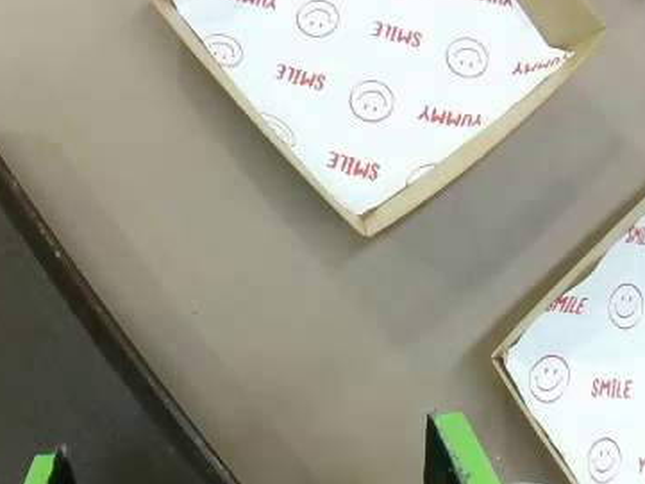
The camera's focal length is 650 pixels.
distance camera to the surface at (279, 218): 251 mm
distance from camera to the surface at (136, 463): 233 mm
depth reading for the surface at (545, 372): 243 mm
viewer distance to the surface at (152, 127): 257 mm
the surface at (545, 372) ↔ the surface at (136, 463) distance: 163 mm
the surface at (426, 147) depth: 256 mm
